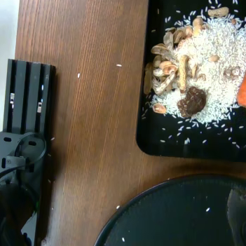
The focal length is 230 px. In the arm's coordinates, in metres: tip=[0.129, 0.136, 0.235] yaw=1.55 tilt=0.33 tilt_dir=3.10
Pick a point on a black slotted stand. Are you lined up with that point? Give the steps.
Black slotted stand: at (24, 113)
Spot straight below the gripper: (118, 122)
Offset right in the picture ≈ -0.133 m
Offset up in the picture ≈ 0.012 m
Picture right, in the arm's axes = (cos(yaw), sin(yaw)) = (cos(1.55), sin(1.55)) = (0.021, 1.000)
Picture up, in the arm's axes = (-sin(yaw), cos(yaw)) = (-1.000, 0.021)
Move = offset right × picture right + offset up × picture up = -0.133 × (0.021, 1.000) + 0.012 × (-1.000, 0.021) = (-0.015, -0.133) m
Goal = tip + move = (0.129, 0.136) + (-0.015, -0.133) = (0.114, 0.003) m
Distance to move = √((-0.015)² + (-0.133)²) = 0.134 m
Lined up (within 0.02 m)? 0.134 ≥ 0.02, so no
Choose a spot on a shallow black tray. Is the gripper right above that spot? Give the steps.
Shallow black tray: at (210, 145)
Spot straight below the gripper: (118, 122)
Offset right in the picture ≈ 0.139 m
Offset up in the picture ≈ -0.034 m
Picture right, in the arm's axes = (cos(yaw), sin(yaw)) = (cos(1.55), sin(1.55)) = (0.021, 1.000)
Picture up, in the arm's axes = (-sin(yaw), cos(yaw)) = (-1.000, 0.021)
Move = offset right × picture right + offset up × picture up = 0.139 × (0.021, 1.000) + (-0.034) × (-1.000, 0.021) = (0.037, 0.138) m
Goal = tip + move = (0.129, 0.136) + (0.037, 0.138) = (0.166, 0.274) m
Distance to move = √(0.037² + 0.138²) = 0.143 m
Lined up (within 0.02 m)? 0.143 ≥ 0.02, so no
